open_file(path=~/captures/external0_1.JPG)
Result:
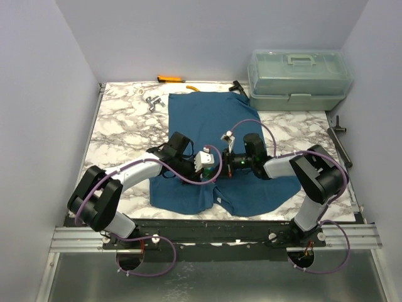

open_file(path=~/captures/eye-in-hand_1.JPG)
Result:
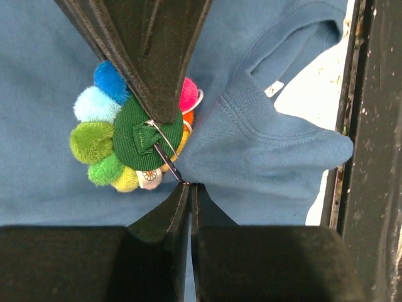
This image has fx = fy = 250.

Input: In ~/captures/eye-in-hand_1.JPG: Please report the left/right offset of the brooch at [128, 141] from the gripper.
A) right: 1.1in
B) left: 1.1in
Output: B
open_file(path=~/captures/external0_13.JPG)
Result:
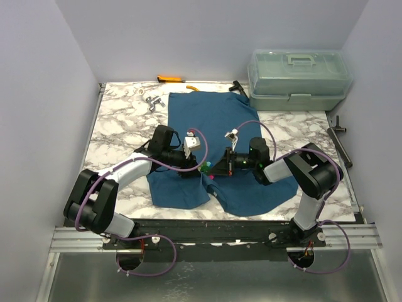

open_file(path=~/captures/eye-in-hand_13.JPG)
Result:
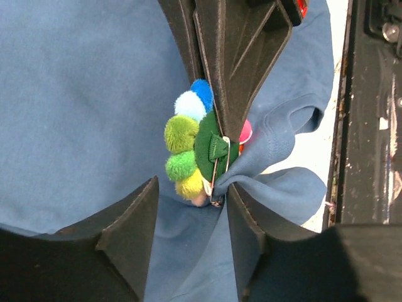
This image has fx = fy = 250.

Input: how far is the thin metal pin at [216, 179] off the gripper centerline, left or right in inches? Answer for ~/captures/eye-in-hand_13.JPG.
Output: Right: 0.5in.
